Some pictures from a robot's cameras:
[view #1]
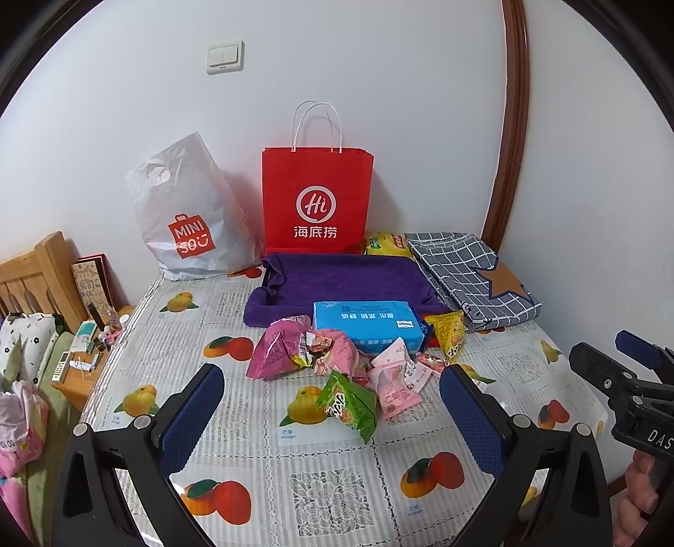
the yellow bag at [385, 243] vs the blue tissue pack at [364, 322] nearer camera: blue tissue pack
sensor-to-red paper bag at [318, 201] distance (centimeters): 53
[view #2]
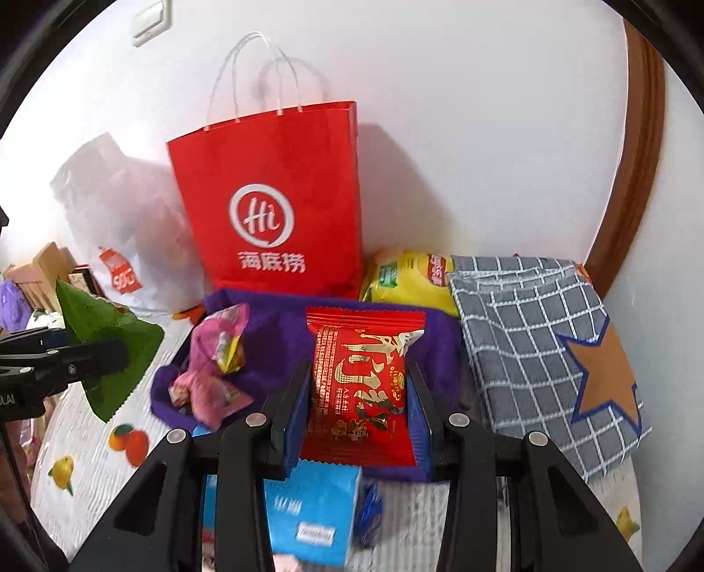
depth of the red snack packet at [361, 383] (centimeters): 10
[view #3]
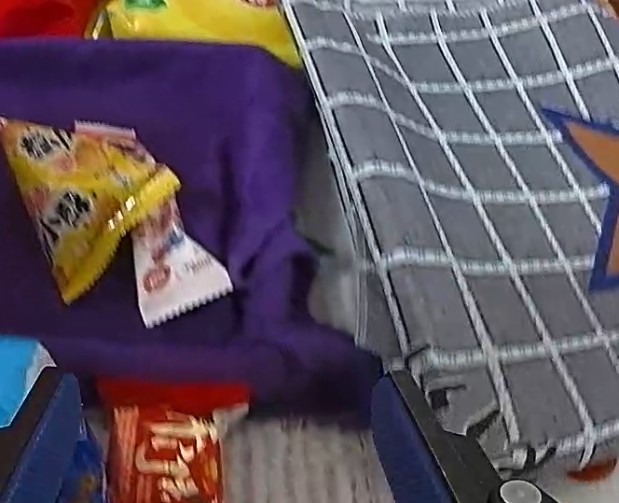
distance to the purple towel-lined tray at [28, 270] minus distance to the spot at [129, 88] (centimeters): -8
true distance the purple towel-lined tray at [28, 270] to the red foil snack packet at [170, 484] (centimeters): 12
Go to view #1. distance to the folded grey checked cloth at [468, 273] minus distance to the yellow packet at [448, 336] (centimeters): 21
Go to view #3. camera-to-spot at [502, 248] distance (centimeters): 26
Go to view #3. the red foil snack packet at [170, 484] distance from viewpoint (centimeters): 18
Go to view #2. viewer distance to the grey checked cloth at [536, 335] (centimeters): 31
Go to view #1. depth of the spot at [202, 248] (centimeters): 50
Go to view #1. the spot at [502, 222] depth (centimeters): 68
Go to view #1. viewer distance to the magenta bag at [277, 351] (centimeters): 33
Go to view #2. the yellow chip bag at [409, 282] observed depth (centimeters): 37
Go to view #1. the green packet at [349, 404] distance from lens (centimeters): 26
